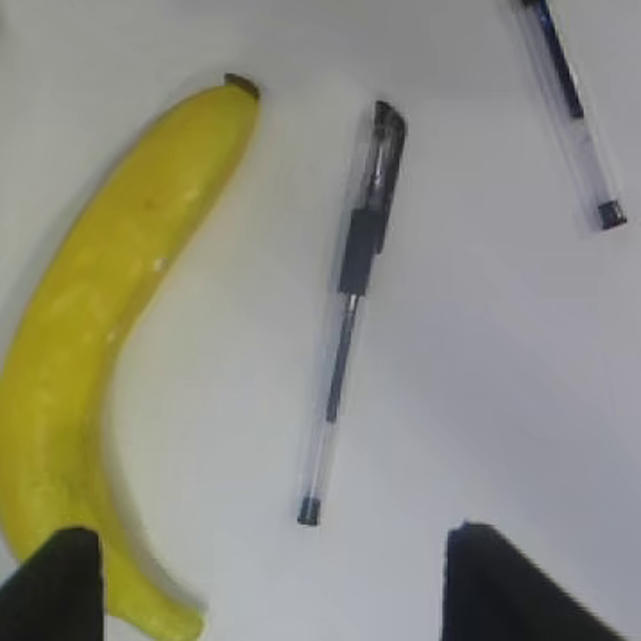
Q1. If the gripper sweeps from the far right of the camera view to the far left, does it pass the banana after or before passing its current position?
A1. after

Q2. Suppose a toy car drives from the banana straight to the photo's left side. Does it have to cross the middle of the photo?
A2. no

